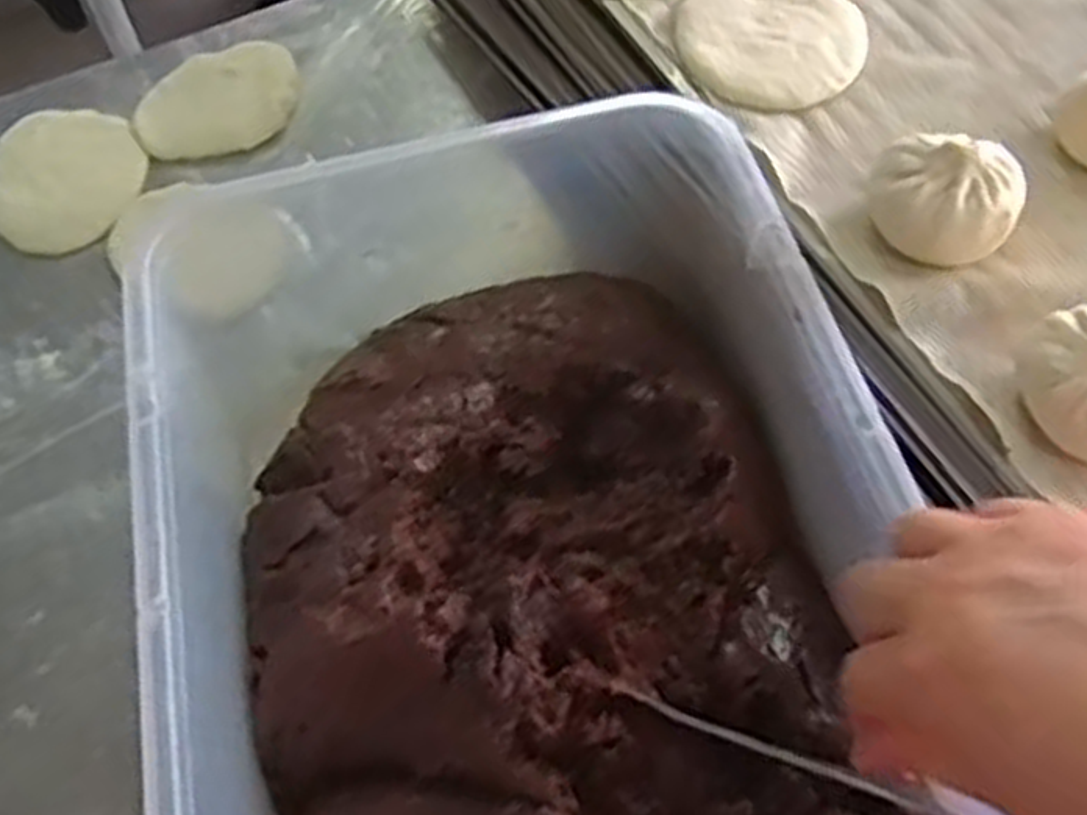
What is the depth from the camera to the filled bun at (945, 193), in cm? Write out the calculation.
Edge pixels: (865, 199), (1027, 199)
True size parallel to the image plane: about 6.7 cm
Size in the image = 1027 - 865 = 162 px
Focal length: about 1210 px
Depth = focal length * true size / size in the image = 1210 * 6.7 / 162 = 50.0 cm
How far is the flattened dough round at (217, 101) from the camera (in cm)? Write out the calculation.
Edge pixels: (132, 128), (300, 81)
True size parallel to the image plane: about 10.5 cm
Size in the image = sqrt((300 - 132)^2 + (128 - 81)^2) = 174 px
Depth = focal length * true size / size in the image = 1210 * 10.5 / 174 = 73.0 cm
